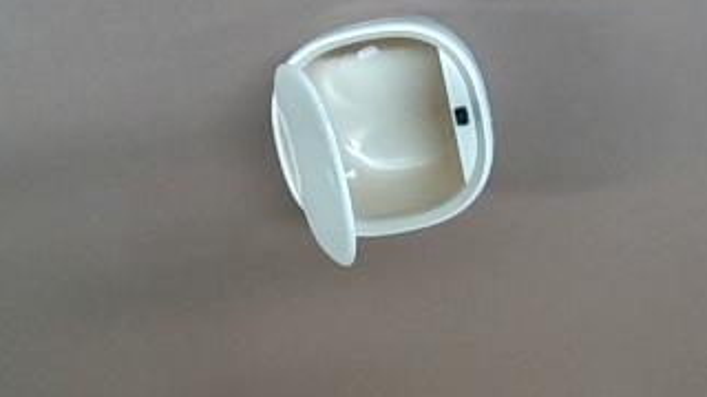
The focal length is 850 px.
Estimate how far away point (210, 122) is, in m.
0.668
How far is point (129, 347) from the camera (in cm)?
70.7
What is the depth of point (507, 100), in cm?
66.1
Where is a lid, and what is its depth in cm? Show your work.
Pixel: (310, 137)
Opposite edges: (286, 64), (347, 264)
Apparent size = √((347 - 286)² + (264 - 64)²) = 209 px
True size ≈ 12.9 cm
Distance from the camera = focal length × true size / apparent size = 850 × 12.9 / 209 = 52.5 cm
